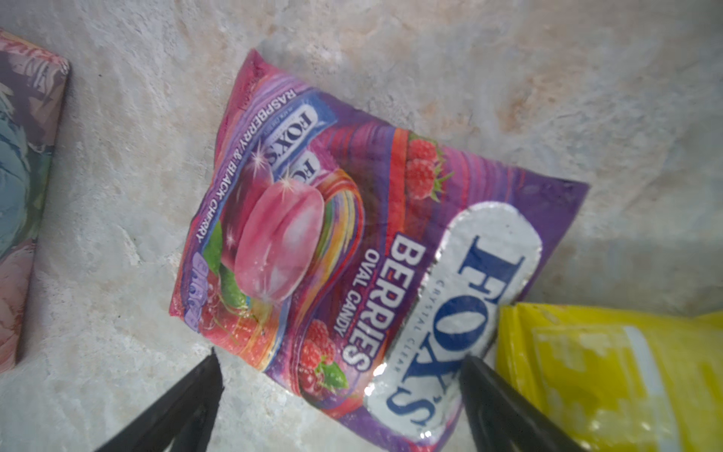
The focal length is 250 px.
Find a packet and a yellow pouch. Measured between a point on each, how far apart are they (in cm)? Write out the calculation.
Packet: pixel (365, 240), depth ≈ 9.3 cm
Yellow pouch: pixel (621, 374), depth ≈ 7.6 cm
Offset across the image ≈ 8.4 cm
Depth offset = 9.3 - 7.6 = 1.7 cm
Total distance = sqrt(offset across the image^2 + depth offset^2) = sqrt(8.4^2 + 1.7^2) = 8.6 cm
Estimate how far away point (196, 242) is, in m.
0.117
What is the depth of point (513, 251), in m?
0.088
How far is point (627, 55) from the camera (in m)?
0.096
